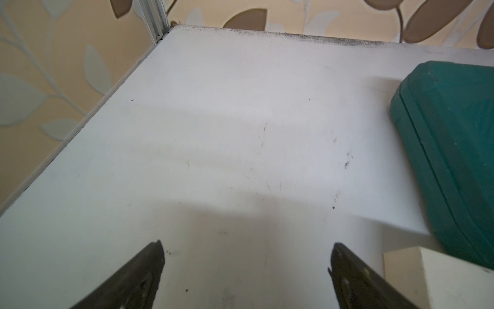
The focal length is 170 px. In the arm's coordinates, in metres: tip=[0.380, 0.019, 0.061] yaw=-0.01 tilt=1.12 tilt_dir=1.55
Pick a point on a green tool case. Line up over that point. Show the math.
Green tool case: pixel (441, 110)
Where the gripper would land: (244, 262)
Gap right in the image ≈ 0.169 m
Gap up in the image ≈ 0.100 m
Image right, in the arm's axes = (cos(yaw), sin(yaw)) = (cos(-0.01), sin(-0.01)) = (1.000, -0.010)
Image up, in the arm's axes = (-sin(yaw), cos(yaw)) = (0.010, 1.000)
Move = gap right * image right + gap up * image up = 0.169 * (1.000, -0.010) + 0.100 * (0.010, 1.000) = (0.170, 0.098) m
New position = tip + move = (0.380, 0.019) + (0.170, 0.098) = (0.550, 0.117) m
Length of the move = sqrt(0.170^2 + 0.098^2) = 0.196 m
Already lined up (within 0.02 m)? 0.196 >= 0.02, so no
